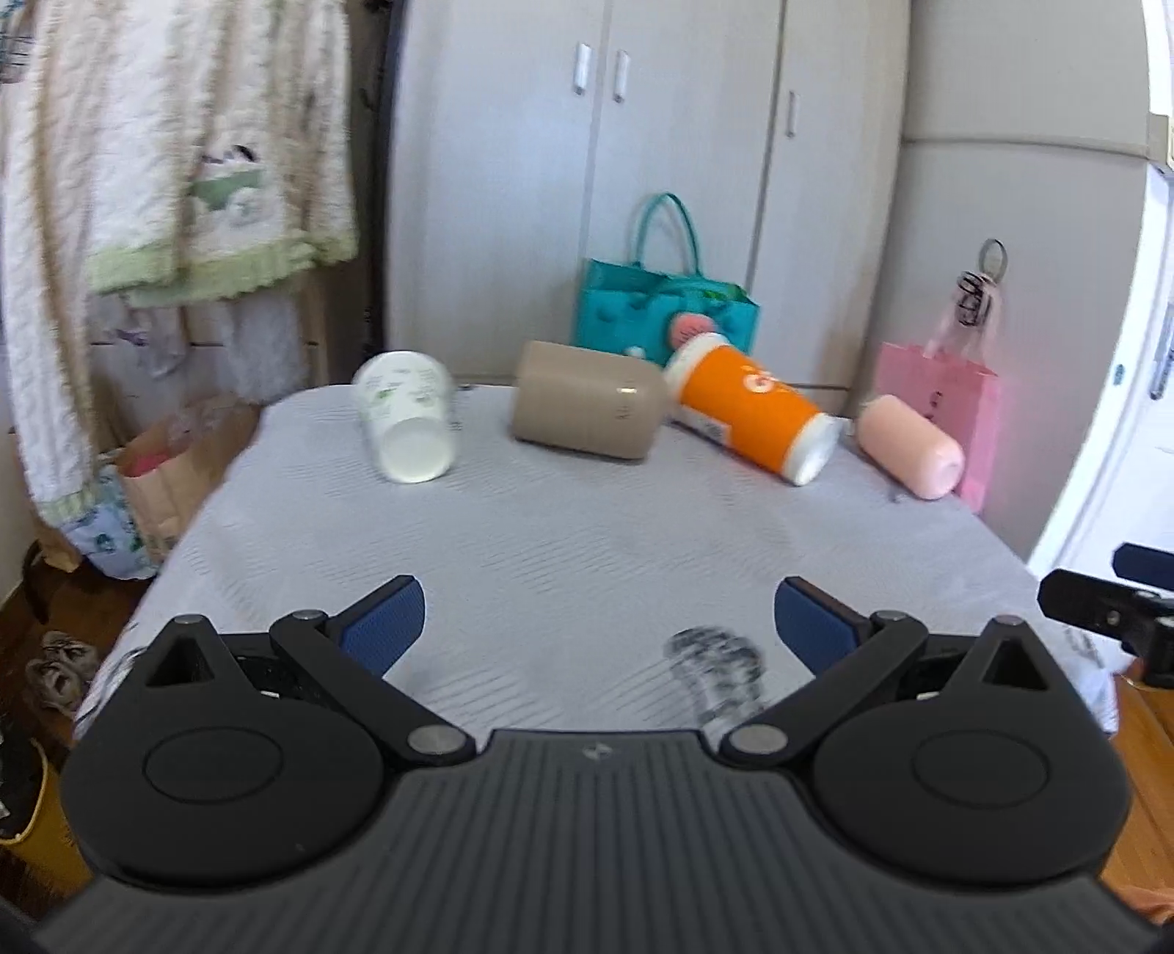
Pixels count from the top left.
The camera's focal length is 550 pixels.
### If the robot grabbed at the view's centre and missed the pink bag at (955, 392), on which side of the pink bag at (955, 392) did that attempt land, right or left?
Left

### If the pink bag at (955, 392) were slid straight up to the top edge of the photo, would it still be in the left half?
No

